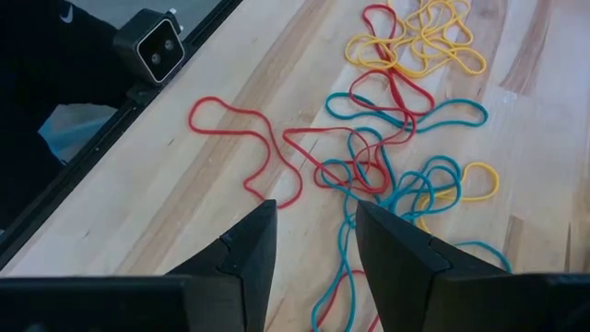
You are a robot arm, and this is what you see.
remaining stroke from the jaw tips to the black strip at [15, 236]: 0.09 metres
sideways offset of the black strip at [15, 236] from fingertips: 0.22 metres to the left
